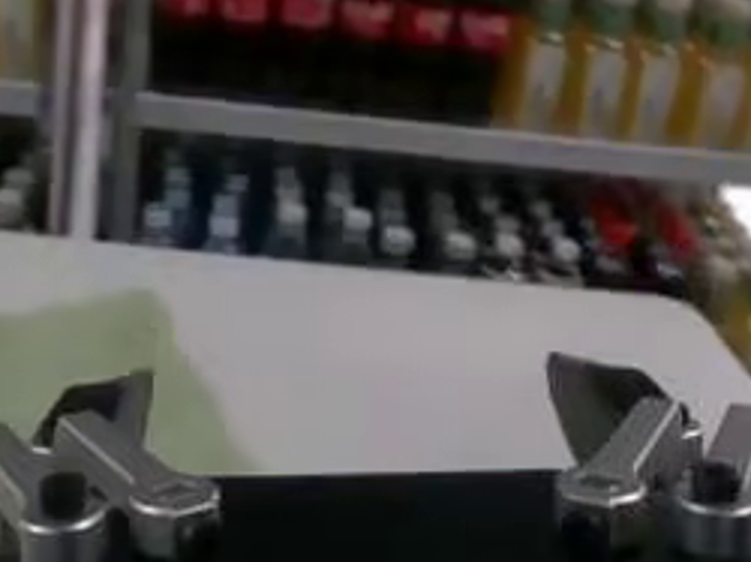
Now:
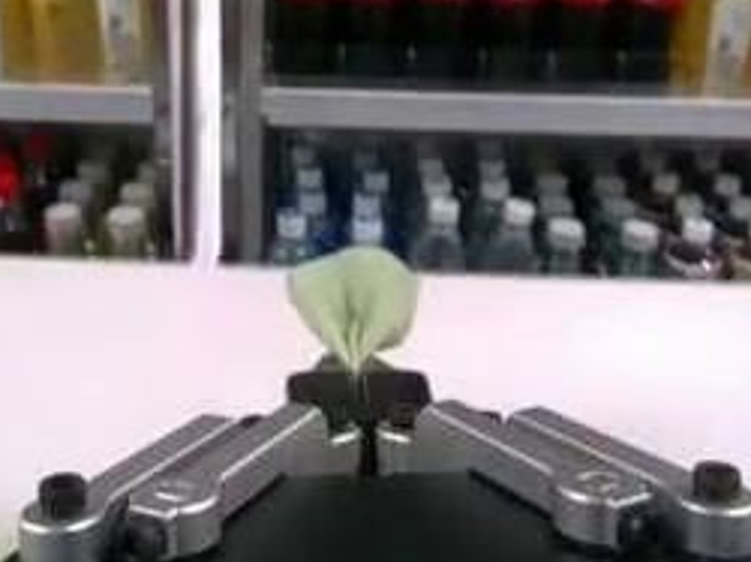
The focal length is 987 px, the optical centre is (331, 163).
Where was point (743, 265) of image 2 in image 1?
[546, 277]
